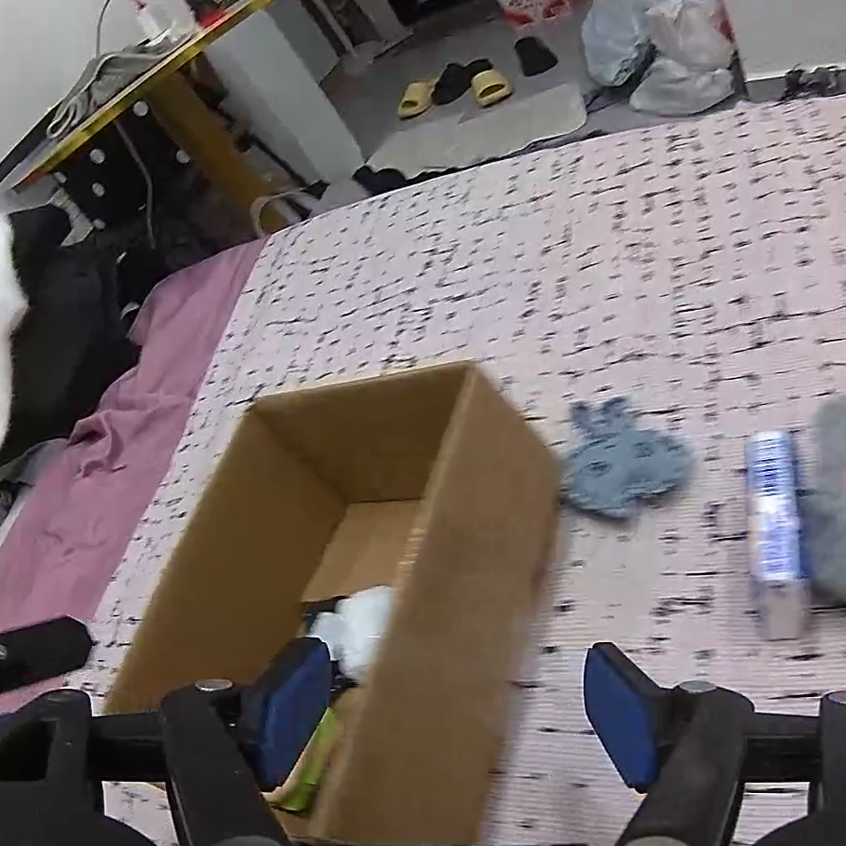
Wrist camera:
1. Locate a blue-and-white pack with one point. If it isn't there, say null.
(775, 517)
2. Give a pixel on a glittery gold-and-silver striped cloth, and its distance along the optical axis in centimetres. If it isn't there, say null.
null
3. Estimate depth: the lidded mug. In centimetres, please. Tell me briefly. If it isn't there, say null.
null
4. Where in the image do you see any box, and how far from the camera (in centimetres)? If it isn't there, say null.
(436, 526), 24.7 cm
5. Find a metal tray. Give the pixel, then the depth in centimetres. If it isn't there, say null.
null
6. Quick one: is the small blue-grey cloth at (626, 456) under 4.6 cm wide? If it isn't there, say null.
no
